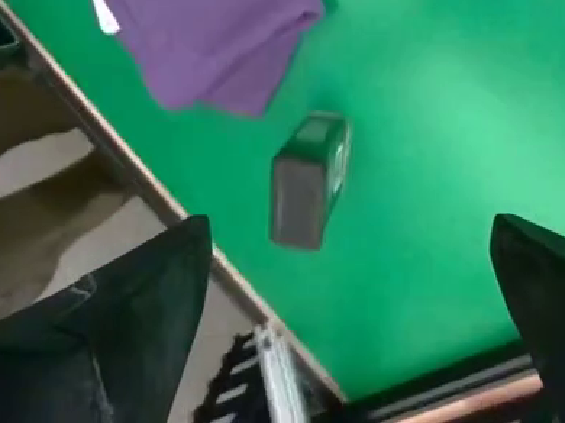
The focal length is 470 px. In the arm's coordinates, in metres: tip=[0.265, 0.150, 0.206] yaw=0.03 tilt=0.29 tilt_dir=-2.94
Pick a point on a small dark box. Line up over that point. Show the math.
Small dark box: pixel (309, 180)
Where the gripper would land: (431, 60)
Error right in the picture ≈ -0.052 m
Error up in the picture ≈ -0.048 m
Picture right, in the arm's axes = (cos(yaw), sin(yaw)) = (cos(0.03), sin(0.03)) = (1.000, 0.030)
Picture up, in the arm's axes = (-sin(yaw), cos(yaw)) = (-0.030, 1.000)
Move = error right × picture right + error up × picture up = -0.052 × (1.000, 0.030) + (-0.048) × (-0.030, 1.000) = (-0.051, -0.050) m
New position = tip + move = (0.265, 0.150) + (-0.051, -0.050) = (0.214, 0.100) m
Length of the move = √((-0.051)² + (-0.050)²) = 0.071 m
Lined up before the move (within 0.02 m)? 0.071 ≥ 0.02, so no
